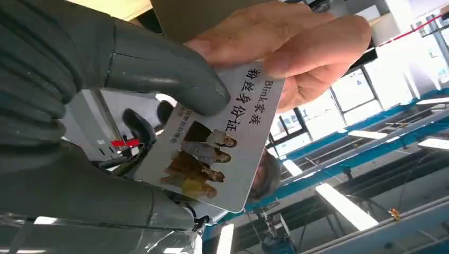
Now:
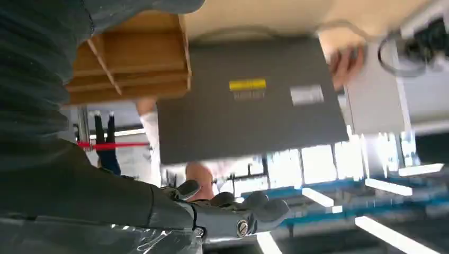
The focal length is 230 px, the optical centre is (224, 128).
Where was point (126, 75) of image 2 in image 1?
out of view
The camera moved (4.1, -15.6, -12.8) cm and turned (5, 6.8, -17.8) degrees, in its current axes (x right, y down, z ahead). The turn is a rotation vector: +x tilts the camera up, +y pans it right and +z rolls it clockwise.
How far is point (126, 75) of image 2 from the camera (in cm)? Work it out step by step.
Same point in image 1: out of view, so can't triangulate
Estimated depth ≈ 30.1 cm
